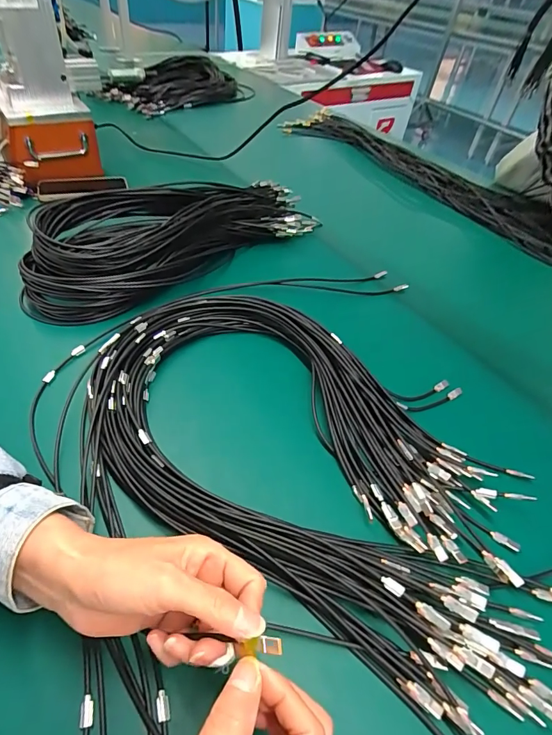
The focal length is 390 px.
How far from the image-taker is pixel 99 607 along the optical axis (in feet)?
0.646

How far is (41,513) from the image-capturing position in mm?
230

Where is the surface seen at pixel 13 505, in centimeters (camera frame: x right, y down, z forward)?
(-16.7, 8.8, 23.0)

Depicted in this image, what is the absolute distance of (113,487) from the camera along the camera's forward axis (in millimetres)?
344

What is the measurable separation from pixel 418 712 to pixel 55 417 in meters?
0.432

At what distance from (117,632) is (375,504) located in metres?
0.236

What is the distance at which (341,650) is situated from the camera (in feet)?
0.907

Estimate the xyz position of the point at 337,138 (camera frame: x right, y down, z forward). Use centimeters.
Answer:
(16.9, -64.8, 119.7)

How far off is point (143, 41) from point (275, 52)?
0.773m

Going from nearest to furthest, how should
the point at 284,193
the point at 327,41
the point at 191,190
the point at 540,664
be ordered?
1. the point at 540,664
2. the point at 191,190
3. the point at 284,193
4. the point at 327,41

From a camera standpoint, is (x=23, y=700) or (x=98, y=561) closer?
(x=98, y=561)

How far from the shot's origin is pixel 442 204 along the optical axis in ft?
3.067

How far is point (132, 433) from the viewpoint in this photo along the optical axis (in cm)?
36.2

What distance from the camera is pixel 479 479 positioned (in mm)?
384

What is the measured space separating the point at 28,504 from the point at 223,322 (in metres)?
0.334

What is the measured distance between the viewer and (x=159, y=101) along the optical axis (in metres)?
1.261

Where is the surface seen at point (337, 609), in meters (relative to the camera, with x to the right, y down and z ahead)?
(0.045, 0.185, 0.289)

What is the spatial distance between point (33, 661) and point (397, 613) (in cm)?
27.4

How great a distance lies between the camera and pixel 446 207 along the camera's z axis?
928mm

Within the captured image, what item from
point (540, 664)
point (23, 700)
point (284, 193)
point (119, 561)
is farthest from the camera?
point (284, 193)

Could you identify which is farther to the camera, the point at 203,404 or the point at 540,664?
the point at 203,404

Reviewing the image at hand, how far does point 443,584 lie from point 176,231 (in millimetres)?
546

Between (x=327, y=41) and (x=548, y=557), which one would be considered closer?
(x=548, y=557)
